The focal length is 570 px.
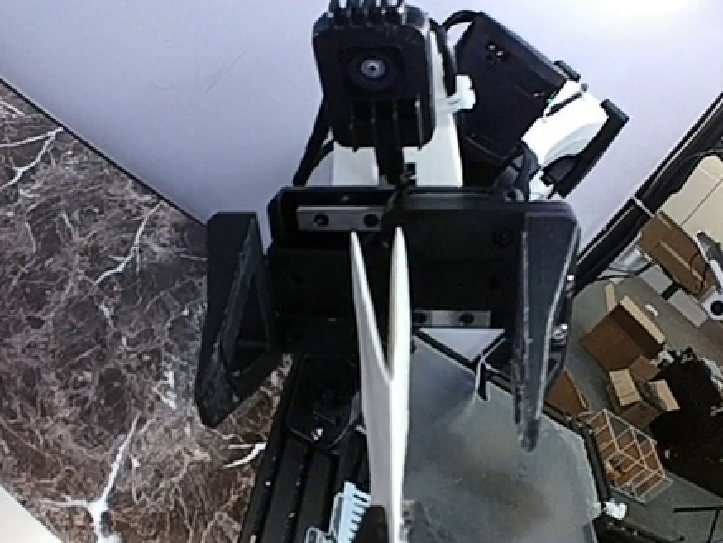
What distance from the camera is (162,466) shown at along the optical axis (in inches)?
17.15

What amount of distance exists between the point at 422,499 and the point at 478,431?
19.0cm

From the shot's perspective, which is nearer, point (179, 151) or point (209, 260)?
point (209, 260)

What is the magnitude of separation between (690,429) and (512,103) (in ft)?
11.470

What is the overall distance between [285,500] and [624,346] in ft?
11.528

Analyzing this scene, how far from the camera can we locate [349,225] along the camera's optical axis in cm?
22.3

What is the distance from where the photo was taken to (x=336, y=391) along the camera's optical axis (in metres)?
0.611

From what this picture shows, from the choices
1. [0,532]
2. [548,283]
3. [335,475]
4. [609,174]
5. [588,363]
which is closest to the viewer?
[548,283]

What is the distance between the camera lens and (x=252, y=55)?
673 mm

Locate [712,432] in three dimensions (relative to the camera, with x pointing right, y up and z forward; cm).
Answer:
(207.8, -100.8, 286.8)

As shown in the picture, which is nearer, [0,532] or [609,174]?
[0,532]

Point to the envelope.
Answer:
(392, 406)

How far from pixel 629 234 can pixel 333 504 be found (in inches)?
20.51

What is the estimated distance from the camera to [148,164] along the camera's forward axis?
757mm

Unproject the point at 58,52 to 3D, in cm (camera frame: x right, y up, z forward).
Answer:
(-43.8, 30.4, 69.1)

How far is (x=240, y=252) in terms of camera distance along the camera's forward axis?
0.639 feet

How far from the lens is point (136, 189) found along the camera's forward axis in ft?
2.233

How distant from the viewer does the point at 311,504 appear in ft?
1.636
